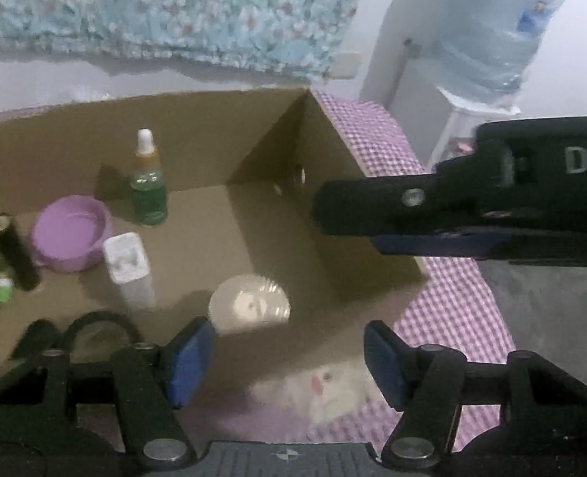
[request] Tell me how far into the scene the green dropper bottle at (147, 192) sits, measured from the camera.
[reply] Approximately 33.9 cm.
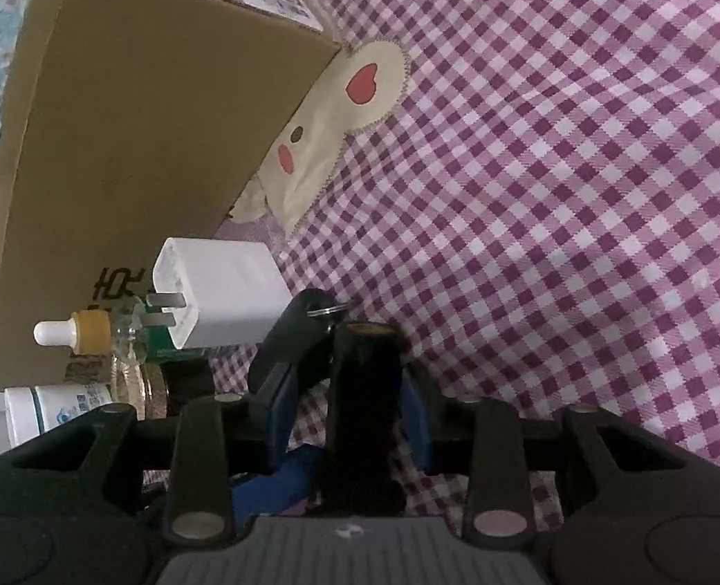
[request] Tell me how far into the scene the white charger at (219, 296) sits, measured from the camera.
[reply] Approximately 19.4 cm.
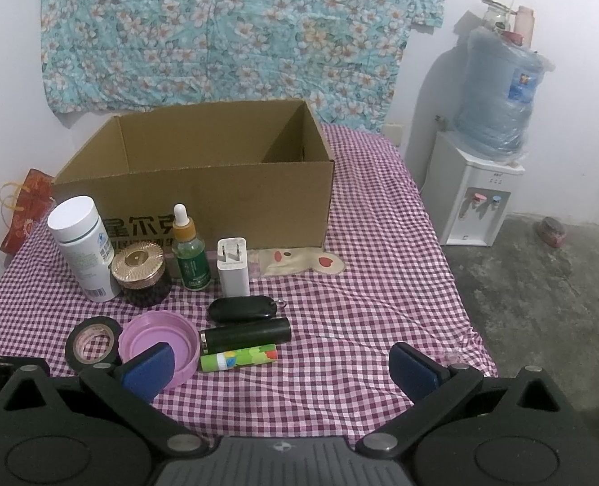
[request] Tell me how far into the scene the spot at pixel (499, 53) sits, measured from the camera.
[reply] Approximately 73.5 cm.
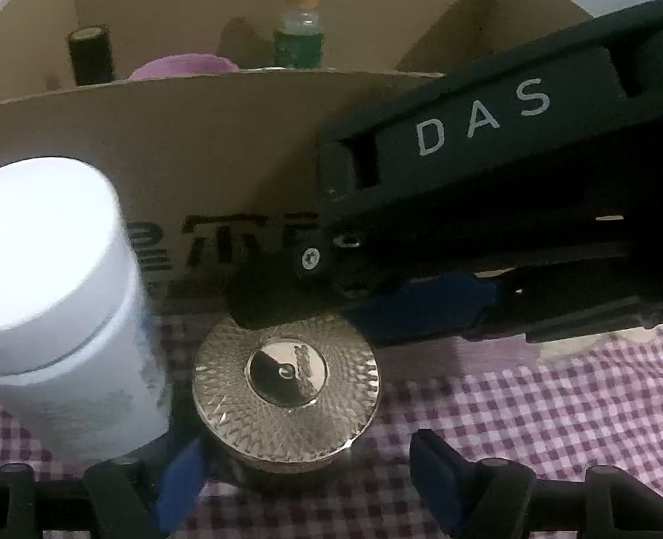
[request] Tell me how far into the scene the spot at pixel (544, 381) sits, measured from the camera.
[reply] Approximately 20.6 cm.
